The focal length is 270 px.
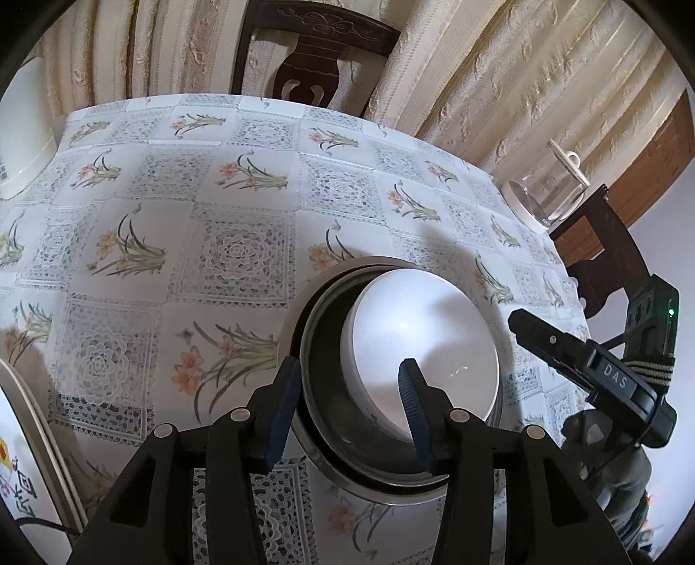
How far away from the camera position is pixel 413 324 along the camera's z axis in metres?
0.168

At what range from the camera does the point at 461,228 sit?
13.63 inches

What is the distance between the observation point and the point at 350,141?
35.8 centimetres

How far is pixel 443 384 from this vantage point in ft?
0.530

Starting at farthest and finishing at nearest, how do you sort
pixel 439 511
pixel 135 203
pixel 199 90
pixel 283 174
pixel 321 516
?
pixel 199 90 → pixel 283 174 → pixel 135 203 → pixel 439 511 → pixel 321 516

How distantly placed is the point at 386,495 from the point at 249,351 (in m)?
0.126

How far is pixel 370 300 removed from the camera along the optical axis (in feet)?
0.496

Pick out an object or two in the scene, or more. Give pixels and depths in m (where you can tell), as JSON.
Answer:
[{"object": "dark brown chair", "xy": [313, 57]}, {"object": "steel bowl", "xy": [323, 427], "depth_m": 0.121}, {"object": "dull silver metal bowl", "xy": [321, 391], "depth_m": 0.131}, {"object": "white bowl", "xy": [423, 356], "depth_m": 0.166}, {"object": "tablecloth", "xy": [216, 243], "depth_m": 0.202}]

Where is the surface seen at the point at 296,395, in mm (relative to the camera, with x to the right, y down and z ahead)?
(-20, 39, 98)

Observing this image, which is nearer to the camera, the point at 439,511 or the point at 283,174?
the point at 439,511

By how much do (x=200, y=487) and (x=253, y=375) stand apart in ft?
0.290

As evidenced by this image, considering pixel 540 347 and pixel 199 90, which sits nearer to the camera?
pixel 540 347

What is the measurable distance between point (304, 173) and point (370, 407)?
25.7 cm

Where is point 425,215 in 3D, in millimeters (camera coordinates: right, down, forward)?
(101, -102, 326)

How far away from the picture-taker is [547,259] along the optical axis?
17.50 inches

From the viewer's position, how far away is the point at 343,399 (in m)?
0.135

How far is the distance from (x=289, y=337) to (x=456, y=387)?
110 mm

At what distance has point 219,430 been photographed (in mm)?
65
